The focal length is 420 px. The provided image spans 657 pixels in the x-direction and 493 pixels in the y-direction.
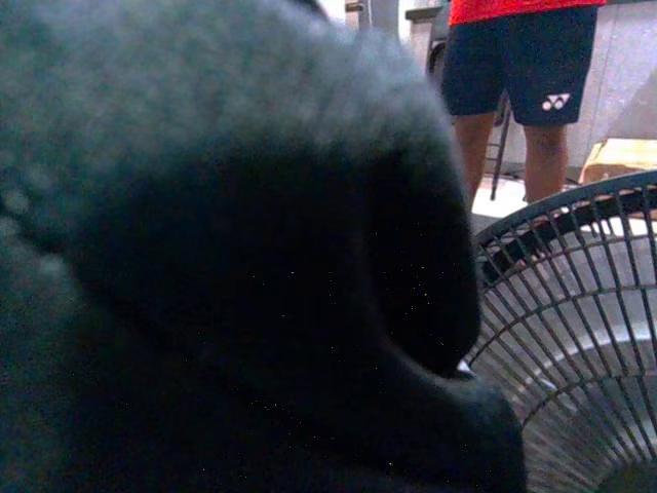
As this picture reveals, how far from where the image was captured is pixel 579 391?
0.219 m

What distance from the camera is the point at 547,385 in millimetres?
220

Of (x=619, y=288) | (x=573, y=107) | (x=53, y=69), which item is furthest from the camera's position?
(x=573, y=107)

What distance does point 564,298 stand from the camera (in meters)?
0.216

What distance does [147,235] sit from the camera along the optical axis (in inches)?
2.12

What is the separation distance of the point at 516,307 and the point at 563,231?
0.149ft

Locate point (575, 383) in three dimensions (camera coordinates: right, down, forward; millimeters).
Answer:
(131, 75, 220)

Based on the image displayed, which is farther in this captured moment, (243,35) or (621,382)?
(621,382)

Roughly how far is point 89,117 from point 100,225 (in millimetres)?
15

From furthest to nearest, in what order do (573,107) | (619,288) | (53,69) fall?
(573,107) → (619,288) → (53,69)

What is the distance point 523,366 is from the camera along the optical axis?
8.60 inches

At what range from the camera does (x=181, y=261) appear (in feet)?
0.177

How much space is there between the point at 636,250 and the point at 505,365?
8.4 centimetres

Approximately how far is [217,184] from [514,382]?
21.6cm

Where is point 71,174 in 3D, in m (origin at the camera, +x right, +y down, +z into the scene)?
(-0.034, -0.009, 0.056)

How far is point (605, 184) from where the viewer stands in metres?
0.198

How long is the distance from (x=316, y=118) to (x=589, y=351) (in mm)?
222

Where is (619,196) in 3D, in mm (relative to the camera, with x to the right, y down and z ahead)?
(138, -21, 197)

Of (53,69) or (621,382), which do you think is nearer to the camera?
(53,69)

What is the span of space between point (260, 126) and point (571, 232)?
0.203 m

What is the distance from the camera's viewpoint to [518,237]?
21.6 cm

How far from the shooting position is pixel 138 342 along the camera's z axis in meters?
0.055
